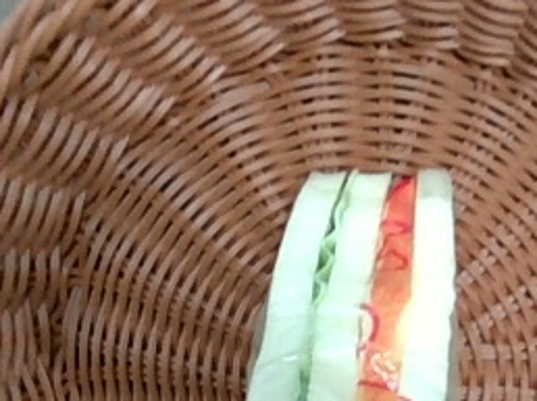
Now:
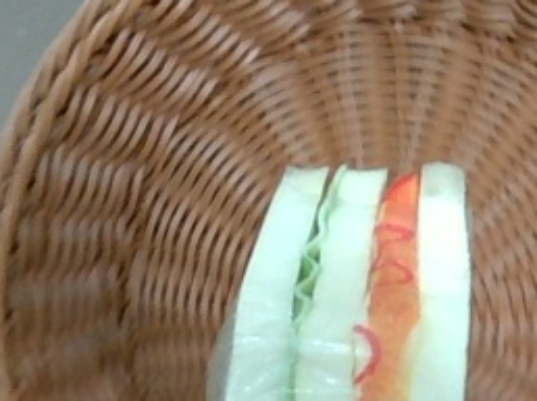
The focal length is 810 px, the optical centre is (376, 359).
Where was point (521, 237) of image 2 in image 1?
[512, 294]
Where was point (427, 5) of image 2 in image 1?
[418, 30]
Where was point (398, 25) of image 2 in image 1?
[384, 51]
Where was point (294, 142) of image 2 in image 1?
[261, 174]
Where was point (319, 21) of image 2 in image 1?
[295, 41]
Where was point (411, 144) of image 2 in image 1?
hidden
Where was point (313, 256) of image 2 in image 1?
moved
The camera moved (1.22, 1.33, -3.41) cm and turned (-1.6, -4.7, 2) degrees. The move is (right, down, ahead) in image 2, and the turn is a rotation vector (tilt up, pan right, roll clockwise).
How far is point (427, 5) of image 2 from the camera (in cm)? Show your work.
Same point in image 1: (418, 30)
Lens distortion: small
Without the rotation = (418, 30) rotated by (1.6, 4.7, -2) degrees = (474, -2)
Parallax in x = 474 - 427 = 47 px
Pixels from centre = 474 - 376 = 98 px
Depth = (focal length * move right - pixels from centre * move ahead) / parallax = (810 * 1.22 - 98 * (-3.41)) / 47 = (988.2 - (-334.18)) / 47 = 1322.38 / 47 = 28.1 cm
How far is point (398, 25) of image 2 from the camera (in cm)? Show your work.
Same point in image 1: (384, 51)
Lens distortion: small
Without the rotation = (384, 51) rotated by (1.6, 4.7, -2) degrees = (440, 22)
Parallax in x = 440 - 398 = 42 px
Pixels from centre = 440 - 376 = 64 px
Depth = (focal length * move right - pixels from centre * move ahead) / parallax = (810 * 1.22 - 64 * (-3.41)) / 42 = (988.2 - (-218.24)) / 42 = 1206.44 / 42 = 28.7 cm
